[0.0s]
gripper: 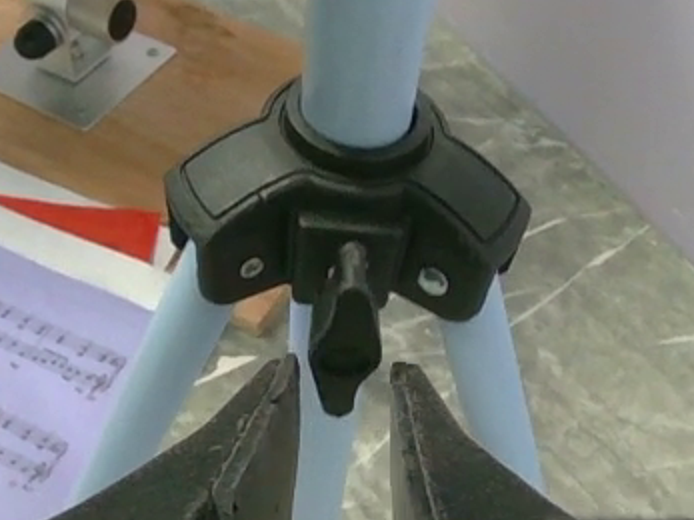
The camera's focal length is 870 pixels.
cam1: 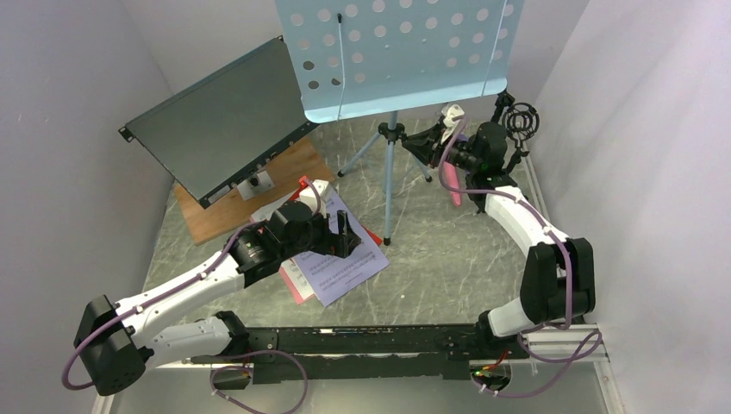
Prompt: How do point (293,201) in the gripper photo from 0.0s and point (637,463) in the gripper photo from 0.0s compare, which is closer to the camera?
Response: Point (293,201) in the gripper photo from 0.0s

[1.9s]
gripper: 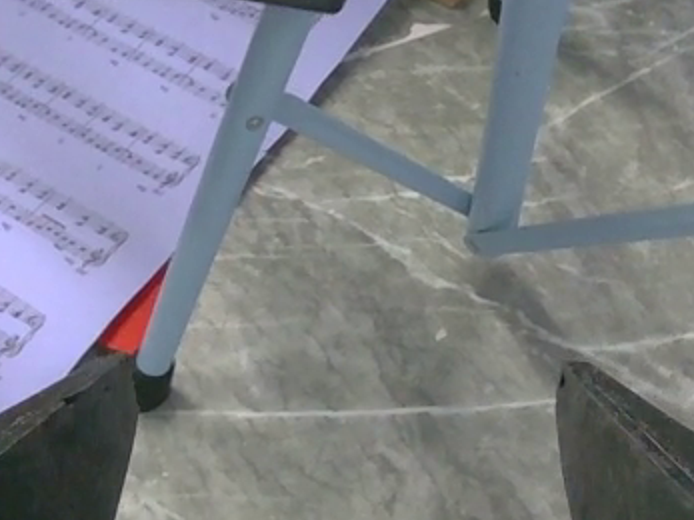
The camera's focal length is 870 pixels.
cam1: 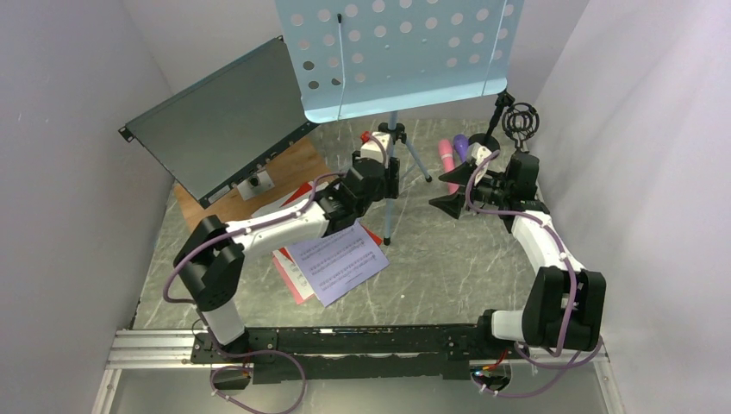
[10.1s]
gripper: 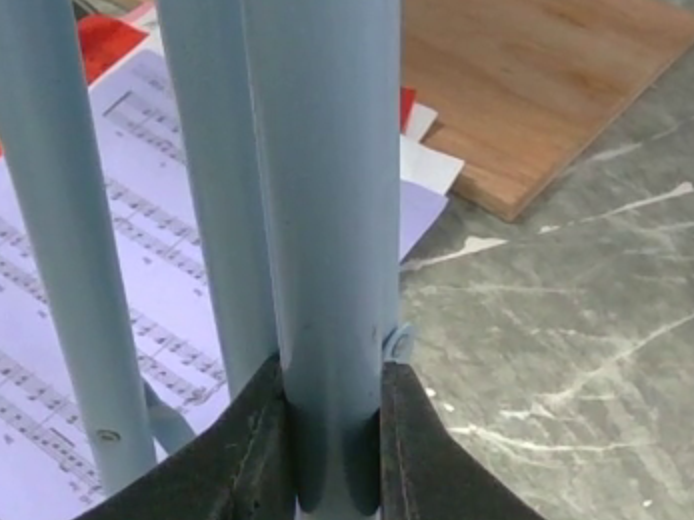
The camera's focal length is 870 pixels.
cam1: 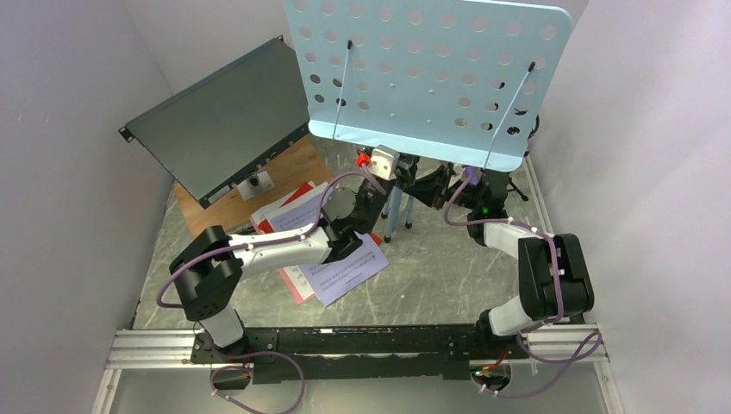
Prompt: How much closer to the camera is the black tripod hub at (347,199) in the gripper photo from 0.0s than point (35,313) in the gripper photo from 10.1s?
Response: 24.6 centimeters

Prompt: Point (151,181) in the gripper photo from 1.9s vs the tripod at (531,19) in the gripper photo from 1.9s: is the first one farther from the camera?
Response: Yes

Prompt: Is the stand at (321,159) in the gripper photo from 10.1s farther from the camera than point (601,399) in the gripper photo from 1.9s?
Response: No

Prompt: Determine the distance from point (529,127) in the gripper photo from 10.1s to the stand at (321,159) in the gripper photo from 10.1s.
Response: 39.7 centimeters

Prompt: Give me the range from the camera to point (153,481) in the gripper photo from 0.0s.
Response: 9.2 centimeters

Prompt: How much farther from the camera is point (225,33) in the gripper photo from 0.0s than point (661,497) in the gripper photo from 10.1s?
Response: 29.3 centimeters

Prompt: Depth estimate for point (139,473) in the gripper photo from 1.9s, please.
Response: 34.1 centimeters

